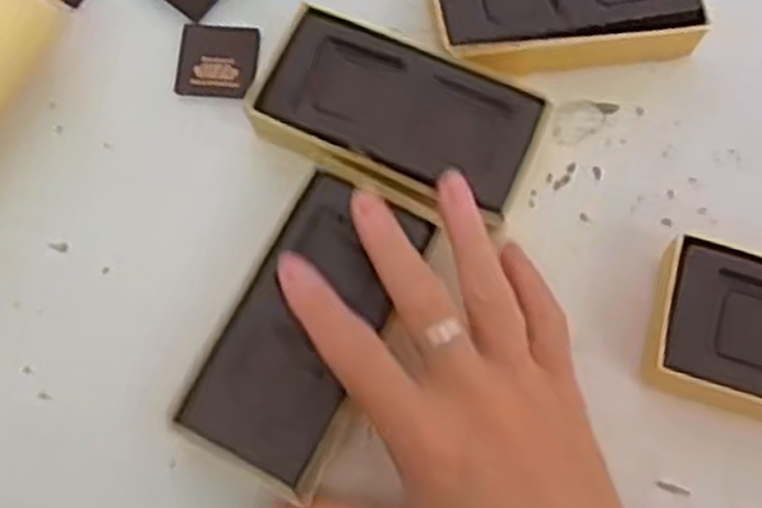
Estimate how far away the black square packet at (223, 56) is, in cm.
42.7
